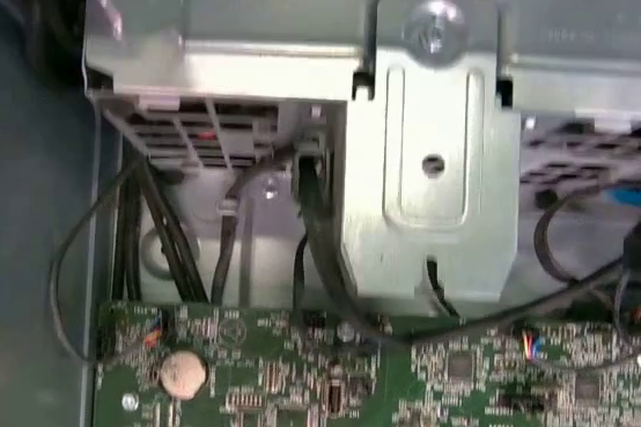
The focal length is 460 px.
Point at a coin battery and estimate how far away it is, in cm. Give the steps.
Location: (181, 373)
Edges: (168, 393), (197, 354)
Span in the image = sqrt((197 - 168)^2 + (393 - 354)^2) = 49 px
Real span ≈ 2.1 cm
Distance = focal length * real span / span in the image = 460 * 2.1 / 49 = 19.7 cm
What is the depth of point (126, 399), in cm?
20.2
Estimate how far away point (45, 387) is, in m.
0.164
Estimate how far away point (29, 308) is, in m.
0.150
